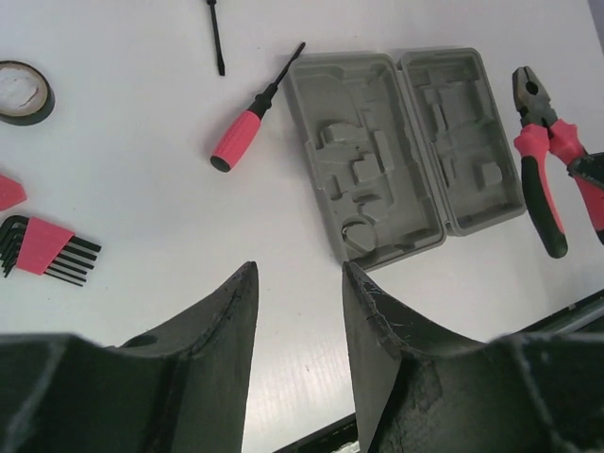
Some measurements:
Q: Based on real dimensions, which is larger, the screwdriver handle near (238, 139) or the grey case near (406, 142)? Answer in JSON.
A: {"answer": "grey case"}
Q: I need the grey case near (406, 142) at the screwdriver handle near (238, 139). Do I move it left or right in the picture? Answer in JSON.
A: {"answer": "left"}
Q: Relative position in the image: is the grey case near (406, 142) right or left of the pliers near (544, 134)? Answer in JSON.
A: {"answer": "left"}
